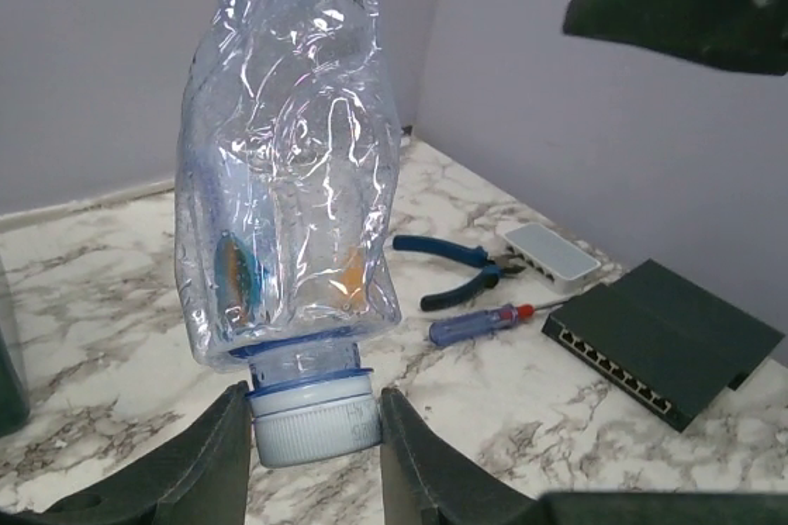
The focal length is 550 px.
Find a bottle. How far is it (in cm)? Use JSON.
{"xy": [289, 197], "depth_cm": 13.1}
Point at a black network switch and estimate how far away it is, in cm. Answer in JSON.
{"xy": [655, 339], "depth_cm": 54.7}
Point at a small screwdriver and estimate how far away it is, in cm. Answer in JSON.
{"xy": [479, 323], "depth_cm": 55.1}
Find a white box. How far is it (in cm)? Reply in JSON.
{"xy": [556, 252], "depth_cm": 64.9}
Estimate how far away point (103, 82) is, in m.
0.608
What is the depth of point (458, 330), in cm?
54.3
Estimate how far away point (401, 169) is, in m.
0.808
